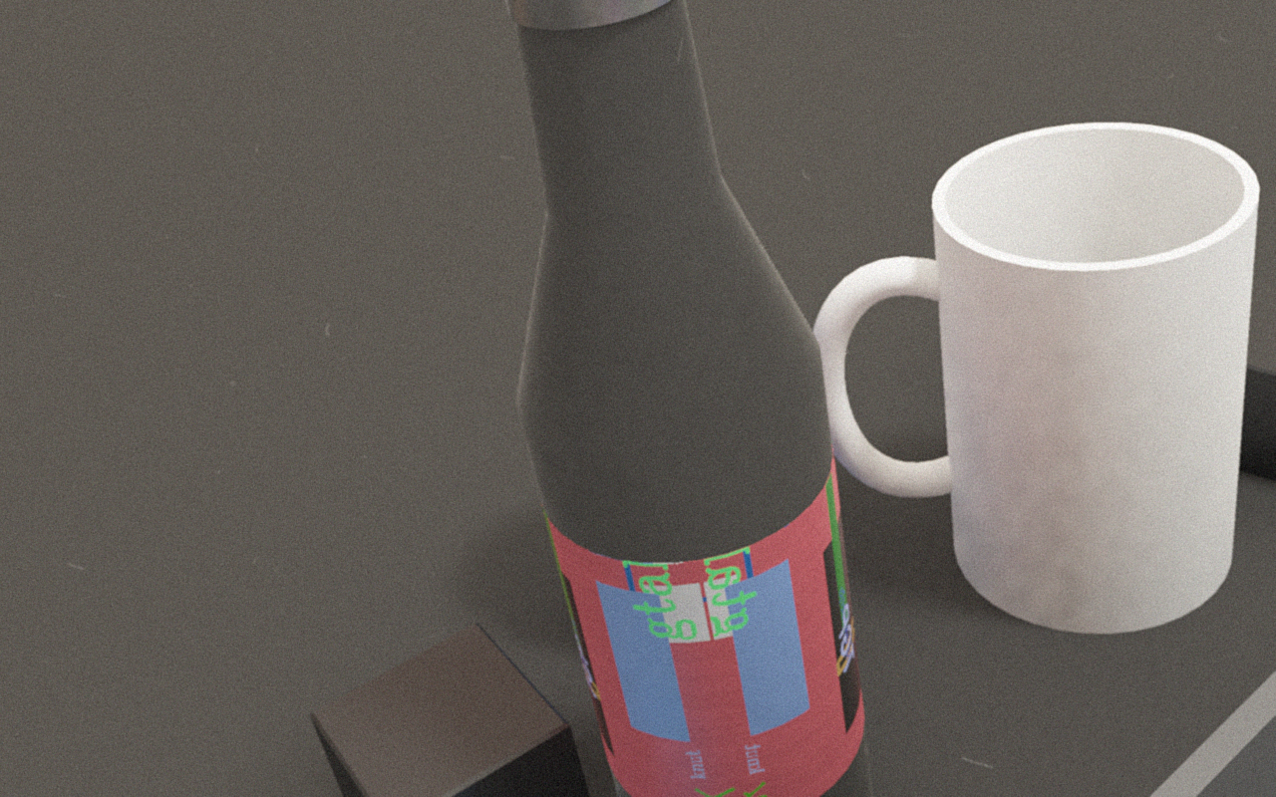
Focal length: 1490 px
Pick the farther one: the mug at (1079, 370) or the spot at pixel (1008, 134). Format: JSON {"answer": "spot at pixel (1008, 134)"}
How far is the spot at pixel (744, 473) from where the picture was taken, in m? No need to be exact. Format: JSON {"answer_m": 0.27}
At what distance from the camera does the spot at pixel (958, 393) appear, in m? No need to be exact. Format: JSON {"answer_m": 0.39}
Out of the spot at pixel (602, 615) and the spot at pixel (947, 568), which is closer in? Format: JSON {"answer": "spot at pixel (602, 615)"}
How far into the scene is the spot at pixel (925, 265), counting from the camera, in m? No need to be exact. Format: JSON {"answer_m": 0.38}
